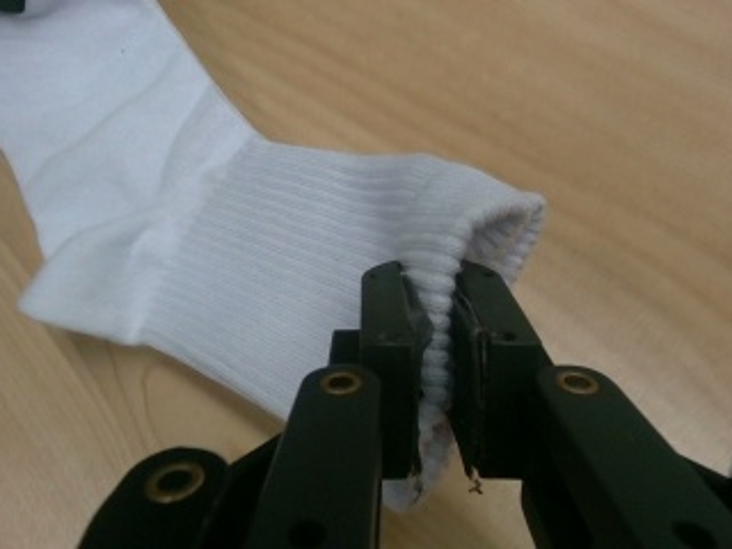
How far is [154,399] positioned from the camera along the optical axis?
15.4 cm

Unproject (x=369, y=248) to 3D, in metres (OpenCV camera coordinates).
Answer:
(0.001, -0.008, 0.150)

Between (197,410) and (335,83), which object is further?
(335,83)

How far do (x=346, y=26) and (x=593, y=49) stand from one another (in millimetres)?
102

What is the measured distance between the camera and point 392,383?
0.248 ft

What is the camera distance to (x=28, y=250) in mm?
190

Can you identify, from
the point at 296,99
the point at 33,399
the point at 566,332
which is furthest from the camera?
the point at 296,99

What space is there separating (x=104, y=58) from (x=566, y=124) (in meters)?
0.192

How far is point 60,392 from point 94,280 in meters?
0.037

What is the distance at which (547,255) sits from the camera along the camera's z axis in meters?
0.152

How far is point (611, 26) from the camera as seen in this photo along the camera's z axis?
18.9 centimetres

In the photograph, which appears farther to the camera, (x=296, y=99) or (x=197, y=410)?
(x=296, y=99)

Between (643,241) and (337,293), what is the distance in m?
0.095

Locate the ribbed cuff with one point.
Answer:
(392,245)

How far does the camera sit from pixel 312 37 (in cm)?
21.5

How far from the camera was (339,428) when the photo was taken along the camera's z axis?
0.201 feet

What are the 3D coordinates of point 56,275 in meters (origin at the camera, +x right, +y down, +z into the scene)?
(-0.105, 0.000, 0.171)

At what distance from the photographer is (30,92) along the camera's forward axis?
0.707 ft
